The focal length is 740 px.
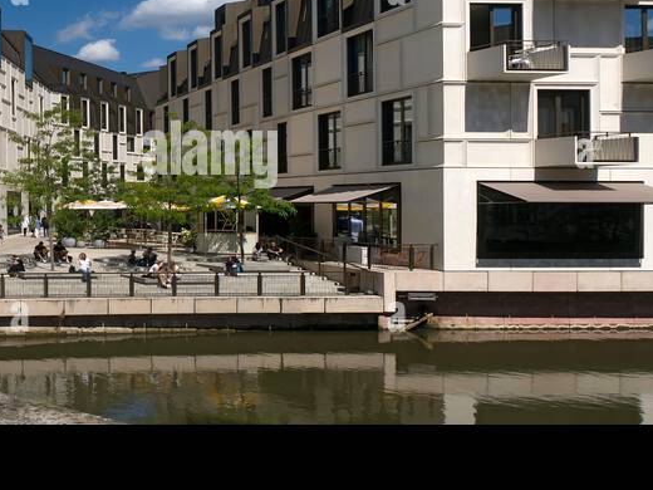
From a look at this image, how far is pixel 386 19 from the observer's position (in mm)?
25843

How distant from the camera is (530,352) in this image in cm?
2037

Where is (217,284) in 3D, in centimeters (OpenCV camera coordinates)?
(-305, 109, 2016)

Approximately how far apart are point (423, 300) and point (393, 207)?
193 inches

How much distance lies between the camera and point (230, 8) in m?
40.6

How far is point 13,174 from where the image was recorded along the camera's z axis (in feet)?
122

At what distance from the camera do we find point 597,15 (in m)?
24.3

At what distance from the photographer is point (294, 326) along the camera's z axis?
2093 cm

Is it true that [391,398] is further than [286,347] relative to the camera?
No

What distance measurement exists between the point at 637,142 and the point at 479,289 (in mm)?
6419

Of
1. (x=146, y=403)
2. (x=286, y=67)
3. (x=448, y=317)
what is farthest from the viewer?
(x=286, y=67)

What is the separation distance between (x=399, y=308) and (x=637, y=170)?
8.88 meters

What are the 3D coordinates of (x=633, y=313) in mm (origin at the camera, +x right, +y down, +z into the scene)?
(8969, 2007, 23893)

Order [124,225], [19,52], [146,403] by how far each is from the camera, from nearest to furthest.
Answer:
[146,403] → [124,225] → [19,52]

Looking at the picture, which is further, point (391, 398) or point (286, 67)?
point (286, 67)

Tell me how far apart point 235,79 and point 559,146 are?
1890cm

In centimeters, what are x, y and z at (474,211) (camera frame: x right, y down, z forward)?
(438, -105, 2360)

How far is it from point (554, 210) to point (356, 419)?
12.6 m

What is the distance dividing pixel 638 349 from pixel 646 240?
175 inches

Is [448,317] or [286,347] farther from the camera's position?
[448,317]

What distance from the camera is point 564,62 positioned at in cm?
2308

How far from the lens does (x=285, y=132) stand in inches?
1299

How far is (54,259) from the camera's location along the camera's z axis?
23795 mm
